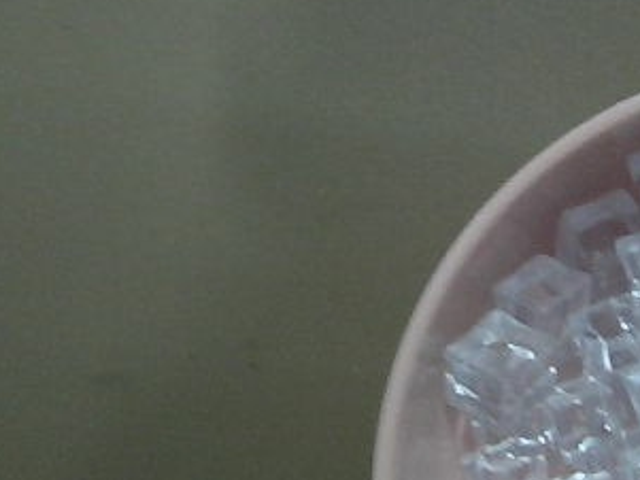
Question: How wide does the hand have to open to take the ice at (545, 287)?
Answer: 21mm

